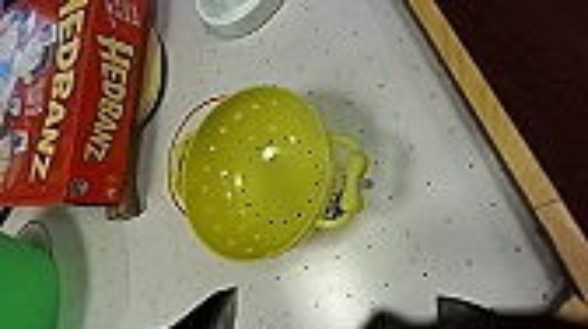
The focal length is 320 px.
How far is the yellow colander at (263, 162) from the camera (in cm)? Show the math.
Real size ≈ 11.8 cm
Endpoints: (231, 96), (301, 237)
Size in the image = √((301 − 231)² + (237 − 96)²) = 157 px
Distance from the camera = focal length × real size / size in the image = 320 × 11.8 / 157 = 24.1 cm
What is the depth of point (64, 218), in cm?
41.8
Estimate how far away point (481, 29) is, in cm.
99.6
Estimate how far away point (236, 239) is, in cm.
23.2
